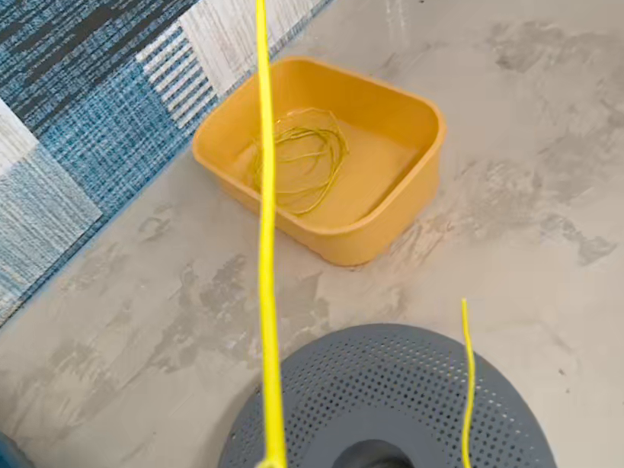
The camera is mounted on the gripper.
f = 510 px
1. Find the distance between pixel (294, 422) and the camera. Round it. Don't use digits.
thirteen inches
2. What's the distance to pixel (317, 317) from the camera position? Round it. Don't use digits.
eighteen inches
3. Depth of pixel (600, 443) from the viewer? Round it. Don't use digits.
thirteen inches
4. Give me the depth of pixel (187, 174). Round it. Don't use digits.
twenty-four inches
5. please estimate depth for pixel (42, 408)
Round it. Don't use digits.
nineteen inches
6. So how far away from us is pixel (250, 123) in this picture? Round it. Don't use digits.
twenty-three inches
7. Distance of pixel (184, 56) from the lens? Round it. Don't use digits.
twenty-five inches
